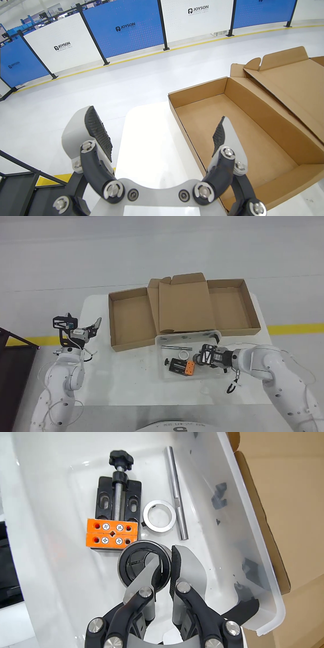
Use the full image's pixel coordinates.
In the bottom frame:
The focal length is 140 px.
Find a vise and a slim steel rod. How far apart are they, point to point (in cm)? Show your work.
Vise: at (117, 512), depth ≈ 18.8 cm
Slim steel rod: at (175, 491), depth ≈ 22.1 cm
Gap in the image plane ≈ 9.0 cm
Depth gap = 22.1 - 18.8 = 3.3 cm
Total distance = √(gap in the image plane² + depth gap²) = √(9.0² + 3.3²) = 9.6 cm
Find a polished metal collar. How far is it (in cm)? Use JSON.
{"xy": [171, 519], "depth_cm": 21.6}
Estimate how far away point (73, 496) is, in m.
0.20
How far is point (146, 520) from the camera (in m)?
0.21
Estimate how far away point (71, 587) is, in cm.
19.2
